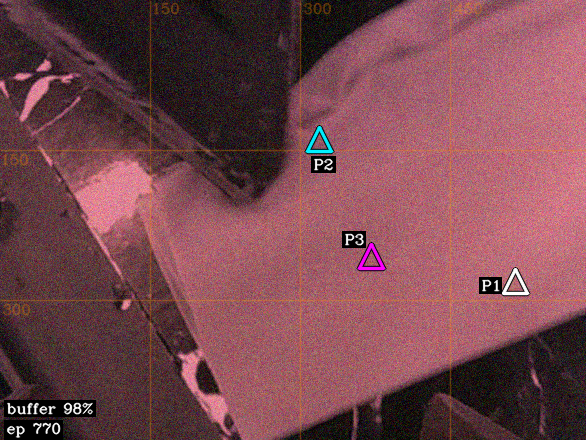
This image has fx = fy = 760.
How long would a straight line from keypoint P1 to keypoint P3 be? about 35 mm
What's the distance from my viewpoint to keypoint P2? about 184 mm
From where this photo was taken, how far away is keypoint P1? about 185 mm
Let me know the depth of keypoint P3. about 184 mm
